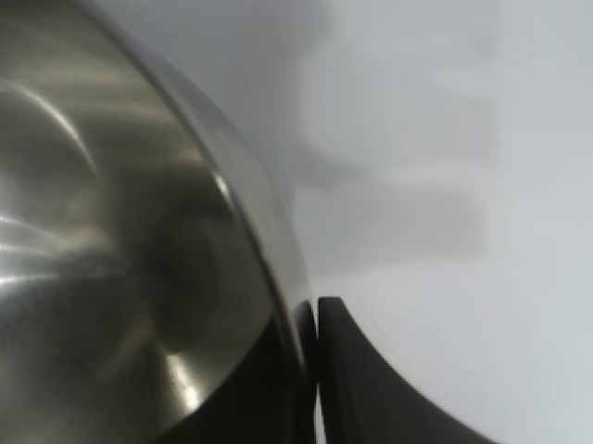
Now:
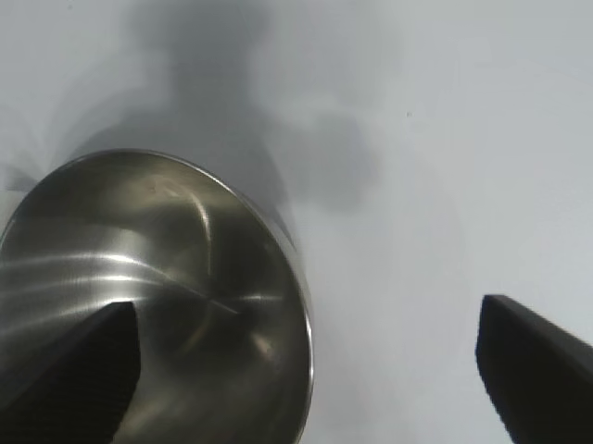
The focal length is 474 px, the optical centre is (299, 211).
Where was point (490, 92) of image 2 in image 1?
out of view
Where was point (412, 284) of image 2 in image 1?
[511, 232]
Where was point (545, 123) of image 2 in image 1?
out of view
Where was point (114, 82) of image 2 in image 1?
out of view
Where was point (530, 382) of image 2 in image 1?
on the gripper
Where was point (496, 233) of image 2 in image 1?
out of view
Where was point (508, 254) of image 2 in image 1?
out of view
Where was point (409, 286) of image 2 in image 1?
[504, 236]
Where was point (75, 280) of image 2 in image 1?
out of view
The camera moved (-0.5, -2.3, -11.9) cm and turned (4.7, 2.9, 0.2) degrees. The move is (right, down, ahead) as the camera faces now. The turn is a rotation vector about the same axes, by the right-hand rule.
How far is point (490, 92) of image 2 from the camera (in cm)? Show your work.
In image 1: out of view, so can't triangulate
Depth by eye ≈ 26.6 cm
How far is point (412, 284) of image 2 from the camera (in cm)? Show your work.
In image 1: (511, 232)
Lens distortion: small
With the camera's turn undone = (511, 232) rotated by (-4.7, -2.9, -0.2) degrees = (484, 270)
Parallax in x = 484 - 412 = 72 px
Pixels from centre = 484 - 299 = 185 px
Depth = (focal length × move right - pixels from centre × move ahead) / parallax = (474 × (-0.5) - 185 × (-11.9)) / 72 = (-237 - (-2201.5)) / 72 = 1964.5 / 72 = 27.3 cm
